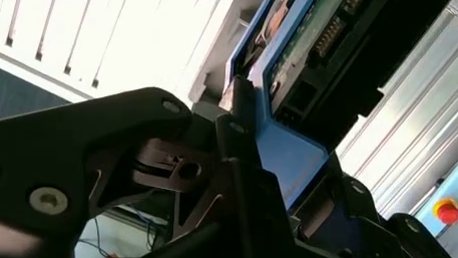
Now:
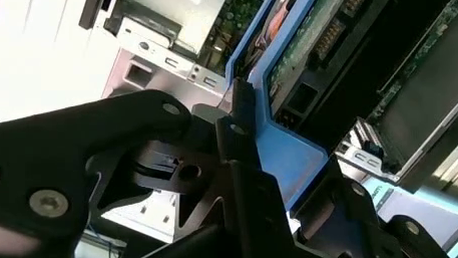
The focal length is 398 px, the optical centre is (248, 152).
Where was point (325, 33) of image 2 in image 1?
moved
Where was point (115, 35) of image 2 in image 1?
out of view
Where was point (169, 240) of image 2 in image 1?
hidden
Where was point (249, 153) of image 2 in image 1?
on the gripper
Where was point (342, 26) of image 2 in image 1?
moved
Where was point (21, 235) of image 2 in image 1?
on the gripper
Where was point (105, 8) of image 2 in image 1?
out of view
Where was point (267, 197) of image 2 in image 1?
on the gripper
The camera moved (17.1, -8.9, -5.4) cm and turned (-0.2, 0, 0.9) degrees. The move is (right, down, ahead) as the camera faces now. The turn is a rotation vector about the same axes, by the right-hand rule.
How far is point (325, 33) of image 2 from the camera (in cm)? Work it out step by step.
Match in image 1: it moved, so can't triangulate
Depth by eye ≈ 12.6 cm
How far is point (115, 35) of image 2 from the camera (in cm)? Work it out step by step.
Match in image 1: out of view, so can't triangulate
Depth by eye ≈ 33.9 cm
